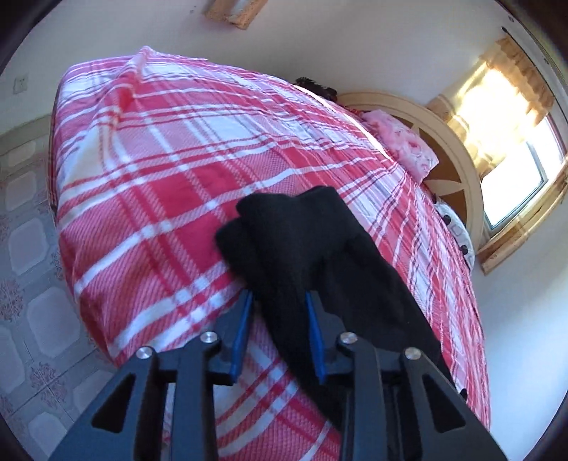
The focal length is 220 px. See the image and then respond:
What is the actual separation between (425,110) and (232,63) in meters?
1.520

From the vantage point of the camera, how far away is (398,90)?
1.284 meters

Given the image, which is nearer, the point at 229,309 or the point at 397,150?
the point at 229,309

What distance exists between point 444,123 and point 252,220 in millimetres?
1944

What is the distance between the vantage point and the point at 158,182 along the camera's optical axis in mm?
132

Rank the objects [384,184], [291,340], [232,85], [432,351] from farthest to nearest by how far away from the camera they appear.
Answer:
1. [384,184]
2. [232,85]
3. [432,351]
4. [291,340]

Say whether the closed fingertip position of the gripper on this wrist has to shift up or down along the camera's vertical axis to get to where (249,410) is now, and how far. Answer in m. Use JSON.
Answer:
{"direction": "down", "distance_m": 0.056}

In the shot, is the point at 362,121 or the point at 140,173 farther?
the point at 362,121

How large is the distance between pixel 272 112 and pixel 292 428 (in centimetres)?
38.7

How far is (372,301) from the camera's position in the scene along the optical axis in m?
0.154

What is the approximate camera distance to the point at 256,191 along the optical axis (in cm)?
18.0

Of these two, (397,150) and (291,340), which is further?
(397,150)

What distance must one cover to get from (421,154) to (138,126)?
1.442 metres

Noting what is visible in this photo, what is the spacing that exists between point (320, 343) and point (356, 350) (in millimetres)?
15

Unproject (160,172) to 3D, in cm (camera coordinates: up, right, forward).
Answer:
(5.1, -8.6, 13.8)

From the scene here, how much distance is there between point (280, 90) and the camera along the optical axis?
465 mm

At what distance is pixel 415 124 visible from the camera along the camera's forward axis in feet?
4.324

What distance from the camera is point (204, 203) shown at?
146 millimetres

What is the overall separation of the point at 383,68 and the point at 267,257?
2081 millimetres

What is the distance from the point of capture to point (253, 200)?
13.2 cm

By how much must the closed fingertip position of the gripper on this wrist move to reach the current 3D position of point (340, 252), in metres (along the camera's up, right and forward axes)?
(0.027, 0.047, 0.028)

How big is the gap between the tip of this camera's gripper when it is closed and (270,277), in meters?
0.018

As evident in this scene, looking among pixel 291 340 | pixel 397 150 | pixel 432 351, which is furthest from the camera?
pixel 397 150

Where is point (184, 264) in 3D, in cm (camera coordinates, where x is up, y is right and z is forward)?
(-1.3, -5.4, 11.6)

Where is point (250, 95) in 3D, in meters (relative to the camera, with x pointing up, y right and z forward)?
(0.243, -0.045, 0.301)

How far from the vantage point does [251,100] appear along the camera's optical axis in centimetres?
29.1

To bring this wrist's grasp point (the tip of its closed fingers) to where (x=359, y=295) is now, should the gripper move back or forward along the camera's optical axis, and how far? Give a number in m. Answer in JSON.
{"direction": "forward", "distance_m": 0.021}
